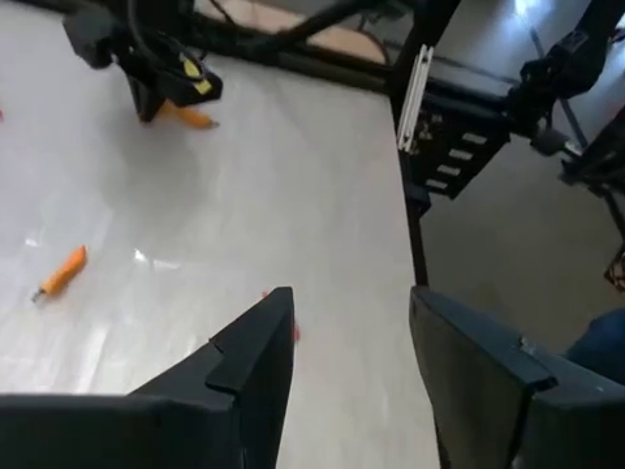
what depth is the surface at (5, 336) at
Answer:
around 357 mm
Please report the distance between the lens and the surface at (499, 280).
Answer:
around 1709 mm
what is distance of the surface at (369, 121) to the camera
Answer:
around 654 mm
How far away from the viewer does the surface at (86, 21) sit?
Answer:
around 402 mm
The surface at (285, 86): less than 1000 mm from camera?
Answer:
yes
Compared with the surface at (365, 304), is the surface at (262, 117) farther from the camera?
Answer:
yes
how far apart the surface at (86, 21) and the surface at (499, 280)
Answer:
around 1677 mm
